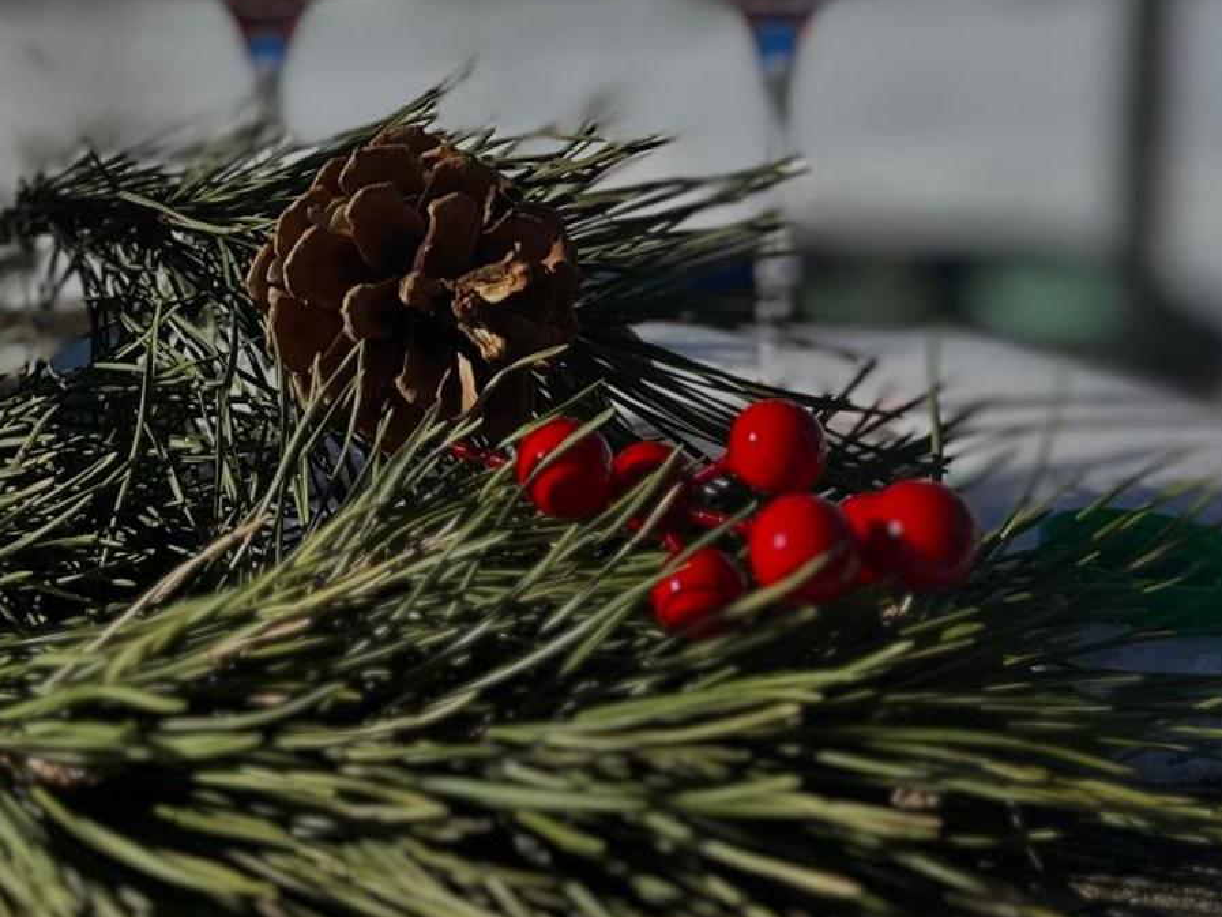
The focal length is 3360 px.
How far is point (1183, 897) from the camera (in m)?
0.494
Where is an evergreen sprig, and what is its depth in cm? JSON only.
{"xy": [150, 613], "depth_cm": 51.4}
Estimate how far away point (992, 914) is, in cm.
48.5
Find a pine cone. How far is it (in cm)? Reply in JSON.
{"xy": [417, 286], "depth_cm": 54.9}
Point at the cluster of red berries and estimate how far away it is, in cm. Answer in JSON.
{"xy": [769, 523], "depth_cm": 49.7}
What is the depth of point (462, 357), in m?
0.551
